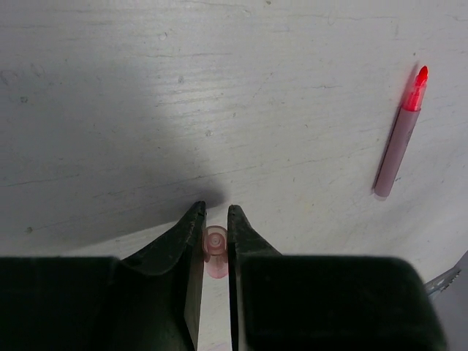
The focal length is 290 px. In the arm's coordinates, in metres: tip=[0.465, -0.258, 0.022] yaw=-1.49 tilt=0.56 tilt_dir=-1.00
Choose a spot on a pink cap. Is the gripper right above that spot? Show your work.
Pink cap: at (215, 234)
Going straight down, the gripper lands at: (212, 203)
Offset right in the image ≈ -0.008 m
Offset up in the image ≈ -0.001 m
Image right, in the arm's axes = (cos(yaw), sin(yaw)) = (cos(-1.49), sin(-1.49)) = (0.081, -0.997)
Image up, in the arm's axes = (-sin(yaw), cos(yaw)) = (0.997, 0.081)
Move = offset right · image right + offset up · image up = -0.008 · (0.081, -0.997) + (-0.001) · (0.997, 0.081) = (-0.002, 0.008) m
Target = tip + move = (0.465, -0.258) + (-0.002, 0.008) = (0.463, -0.250) m
Length of the move = √((-0.002)² + 0.008²) = 0.008 m
Lined up (within 0.02 m)? 0.008 < 0.02, so yes
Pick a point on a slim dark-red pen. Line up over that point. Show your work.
Slim dark-red pen: at (406, 118)
Going straight down, the gripper lands at: (212, 203)
Offset right in the image ≈ 0.136 m
Offset up in the image ≈ 0.023 m
Image right, in the arm's axes = (cos(yaw), sin(yaw)) = (cos(-1.49), sin(-1.49)) = (0.081, -0.997)
Image up, in the arm's axes = (-sin(yaw), cos(yaw)) = (0.997, 0.081)
Move = offset right · image right + offset up · image up = 0.136 · (0.081, -0.997) + 0.023 · (0.997, 0.081) = (0.034, -0.134) m
Target = tip + move = (0.465, -0.258) + (0.034, -0.134) = (0.499, -0.392) m
Length of the move = √(0.034² + (-0.134)²) = 0.138 m
Lined up to begin with (within 0.02 m)? 0.138 ≥ 0.02, so no
